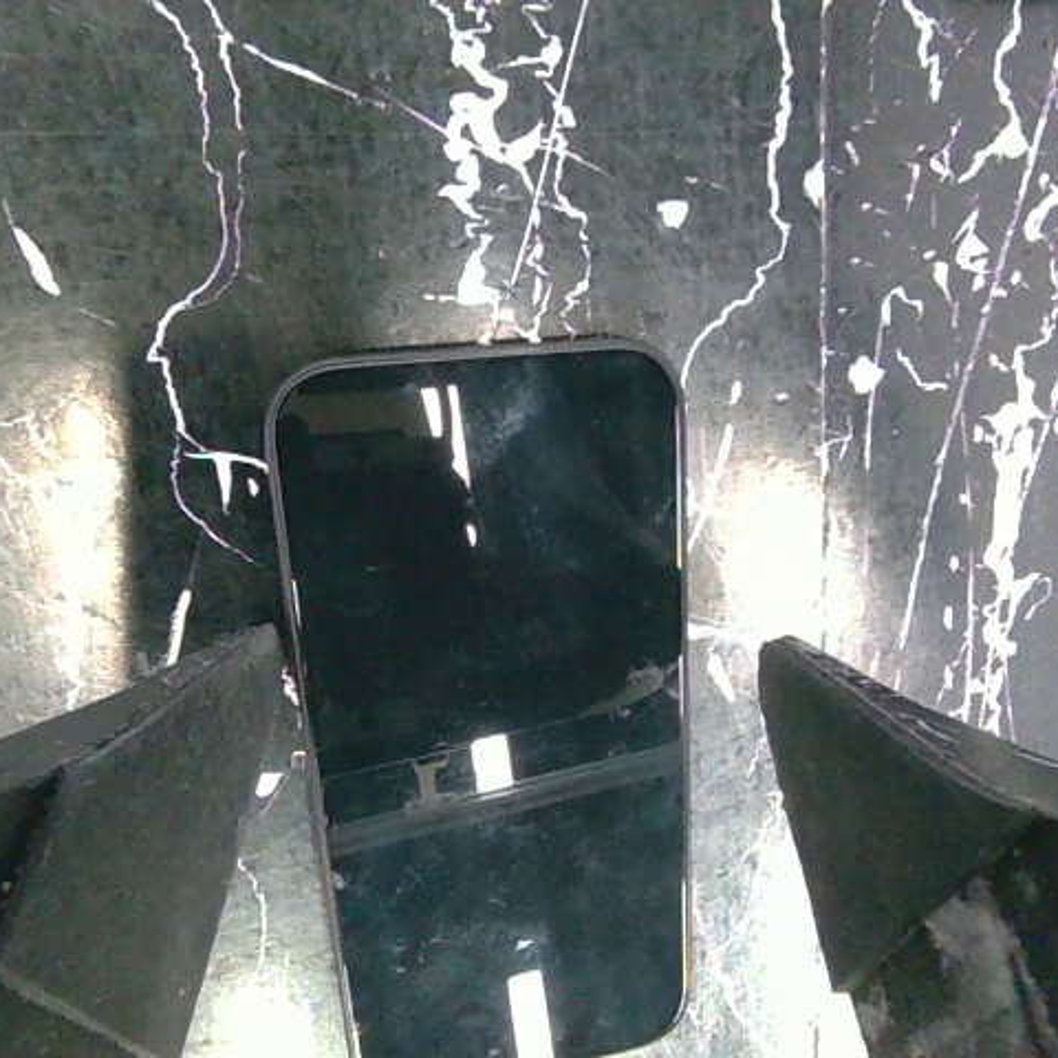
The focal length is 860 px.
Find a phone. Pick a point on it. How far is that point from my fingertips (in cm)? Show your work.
Where the fingertips would meet: at (512, 648), depth ≈ 14.9 cm
Phone: at (479, 501), depth ≈ 14.9 cm
Forward = object depth − fingertip depth = 14.9 − 14.9 = 0.0 cm
Right of the fingertips ≈ -0.6 cm
Down from the fingertips ≈ -2.5 cm
Distance = √(forward² + right² + down²) = √(0.0² + (-0.6)² + (-2.5)²) = 2.6 cm
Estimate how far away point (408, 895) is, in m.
0.16
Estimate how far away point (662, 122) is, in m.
0.14
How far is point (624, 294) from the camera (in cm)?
14.9
